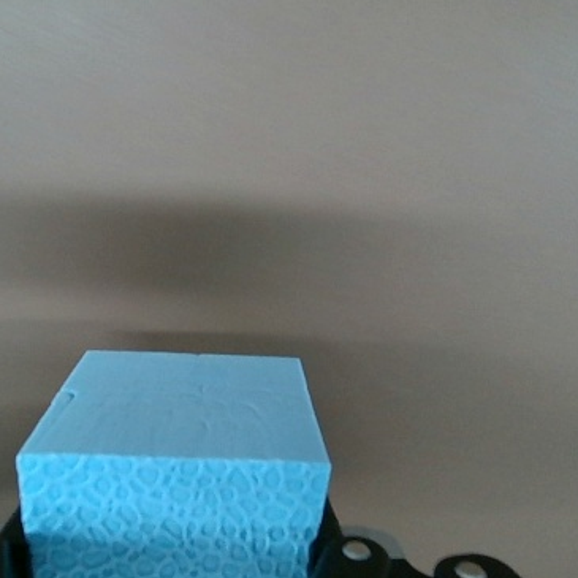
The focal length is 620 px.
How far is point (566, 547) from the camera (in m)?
0.263
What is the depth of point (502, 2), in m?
0.210
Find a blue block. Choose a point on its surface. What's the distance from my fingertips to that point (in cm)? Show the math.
Where the fingertips would meet: pixel (181, 492), depth ≈ 16.4 cm
Blue block: pixel (174, 471), depth ≈ 11.9 cm
Forward = object depth - fingertip depth = 11.9 - 16.4 = -4.5 cm
Right of the fingertips ≈ 0.2 cm
Down from the fingertips ≈ -2.1 cm
Distance = sqrt(forward^2 + right^2 + down^2) = sqrt((-4.5)^2 + 0.2^2 + (-2.1)^2) = 5.0 cm
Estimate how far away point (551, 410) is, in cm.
24.8
